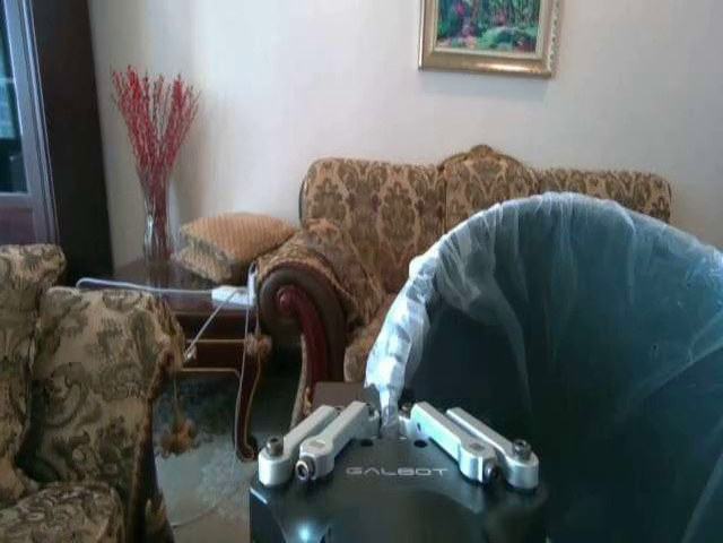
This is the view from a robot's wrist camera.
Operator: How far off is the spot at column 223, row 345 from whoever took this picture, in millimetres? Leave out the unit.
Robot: 1454
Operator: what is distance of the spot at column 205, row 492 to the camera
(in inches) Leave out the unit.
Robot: 53.4
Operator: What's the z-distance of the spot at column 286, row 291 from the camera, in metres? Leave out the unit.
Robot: 1.349
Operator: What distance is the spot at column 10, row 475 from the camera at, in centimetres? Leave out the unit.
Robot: 67.5
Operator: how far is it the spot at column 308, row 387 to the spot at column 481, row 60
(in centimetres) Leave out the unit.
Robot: 175.8
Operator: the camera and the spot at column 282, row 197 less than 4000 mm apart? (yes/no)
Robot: Yes.
